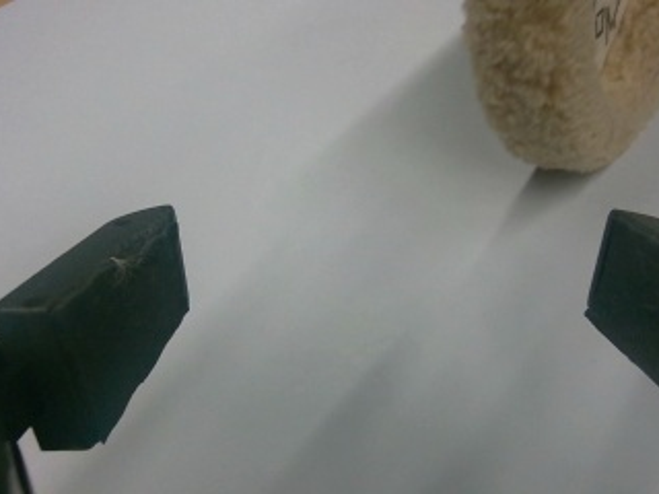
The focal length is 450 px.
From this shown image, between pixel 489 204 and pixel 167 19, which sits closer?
pixel 489 204

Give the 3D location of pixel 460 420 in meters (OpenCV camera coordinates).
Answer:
(0.038, 0.050, 0.126)

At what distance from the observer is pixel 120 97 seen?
24.8 centimetres

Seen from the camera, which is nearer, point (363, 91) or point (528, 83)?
point (528, 83)

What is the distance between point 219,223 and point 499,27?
12.2 centimetres

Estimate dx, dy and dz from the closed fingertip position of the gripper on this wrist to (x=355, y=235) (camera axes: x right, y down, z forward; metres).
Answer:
(-0.002, 0.000, 0.063)

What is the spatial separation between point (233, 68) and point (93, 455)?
19.7cm

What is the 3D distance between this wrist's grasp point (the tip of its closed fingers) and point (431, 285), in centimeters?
5.4

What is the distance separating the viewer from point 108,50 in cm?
28.1

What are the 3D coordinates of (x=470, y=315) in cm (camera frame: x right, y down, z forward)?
(4.6, 2.3, 14.4)

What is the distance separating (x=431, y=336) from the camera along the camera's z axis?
142 millimetres

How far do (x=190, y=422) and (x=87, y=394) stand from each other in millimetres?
80

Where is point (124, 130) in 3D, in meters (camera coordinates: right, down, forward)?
(-0.101, -0.058, 0.229)

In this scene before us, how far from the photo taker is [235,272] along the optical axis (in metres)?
0.167

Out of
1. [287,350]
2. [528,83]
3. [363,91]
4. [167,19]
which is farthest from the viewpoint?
[167,19]

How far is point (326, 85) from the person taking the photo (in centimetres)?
23.0

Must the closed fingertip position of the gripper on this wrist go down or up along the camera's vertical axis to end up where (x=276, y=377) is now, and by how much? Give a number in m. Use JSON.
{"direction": "down", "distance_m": 0.046}

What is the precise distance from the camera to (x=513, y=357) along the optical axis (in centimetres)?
13.4

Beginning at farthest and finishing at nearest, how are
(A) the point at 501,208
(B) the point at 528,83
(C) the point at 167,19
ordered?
(C) the point at 167,19, (A) the point at 501,208, (B) the point at 528,83

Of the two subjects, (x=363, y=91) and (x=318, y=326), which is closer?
(x=318, y=326)

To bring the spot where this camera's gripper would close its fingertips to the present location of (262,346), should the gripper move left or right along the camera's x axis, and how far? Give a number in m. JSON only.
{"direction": "left", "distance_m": 0.034}

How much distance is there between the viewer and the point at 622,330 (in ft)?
0.248

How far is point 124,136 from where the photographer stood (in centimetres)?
22.5

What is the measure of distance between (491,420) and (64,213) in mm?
187

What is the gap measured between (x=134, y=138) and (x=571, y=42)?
19.3cm

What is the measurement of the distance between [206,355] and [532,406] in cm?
10.2

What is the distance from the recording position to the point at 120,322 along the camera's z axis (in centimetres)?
7.1
